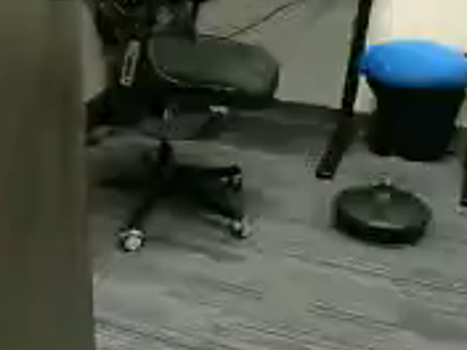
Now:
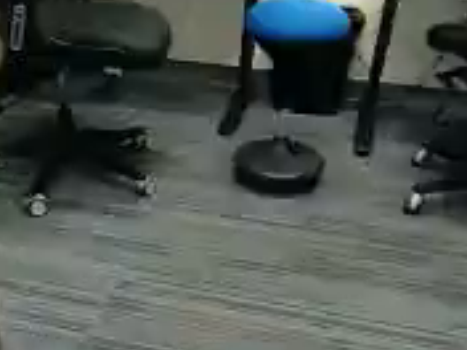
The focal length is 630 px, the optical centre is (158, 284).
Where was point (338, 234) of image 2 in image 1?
[448, 291]
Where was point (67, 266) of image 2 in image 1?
[160, 305]
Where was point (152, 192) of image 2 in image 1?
[248, 234]
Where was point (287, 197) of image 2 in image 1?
[391, 248]
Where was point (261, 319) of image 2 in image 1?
out of view
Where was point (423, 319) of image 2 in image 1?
out of view
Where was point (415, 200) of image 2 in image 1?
out of view
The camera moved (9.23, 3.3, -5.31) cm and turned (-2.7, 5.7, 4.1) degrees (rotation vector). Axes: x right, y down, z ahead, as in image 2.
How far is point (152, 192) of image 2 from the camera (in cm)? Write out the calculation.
In image 1: (248, 234)
Lens distortion: small
Without the rotation = (248, 234) rotated by (2.7, -5.7, -4.1) degrees = (180, 201)
Disparity in x = 180 - 152 = 28 px
Pixels from centre = 180 - 158 = 22 px
Depth = (focal length * move right - pixels from centre * move ahead) / disparity = (630 * 9.23 - 22 * (-5.31)) / 28 = (5814.9 - (-116.82)) / 28 = 5931.72 / 28 = 211.8 cm
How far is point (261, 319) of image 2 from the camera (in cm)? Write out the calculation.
In image 1: out of view, so can't triangulate
Estimated depth: about 164.0 cm
